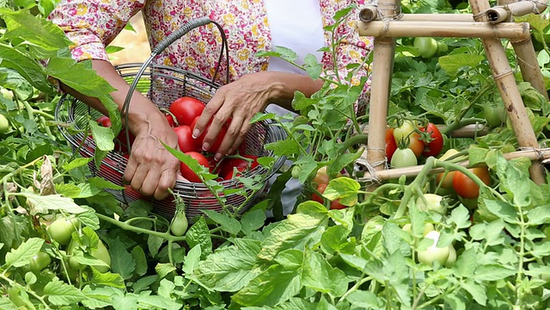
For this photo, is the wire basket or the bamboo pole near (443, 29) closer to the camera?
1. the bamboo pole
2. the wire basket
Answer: 1
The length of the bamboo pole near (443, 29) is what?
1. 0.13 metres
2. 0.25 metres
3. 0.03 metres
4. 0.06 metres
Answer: 2
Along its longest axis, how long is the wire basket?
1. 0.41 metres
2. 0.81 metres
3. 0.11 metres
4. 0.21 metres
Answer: 1
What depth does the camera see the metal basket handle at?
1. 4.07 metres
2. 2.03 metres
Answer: 2
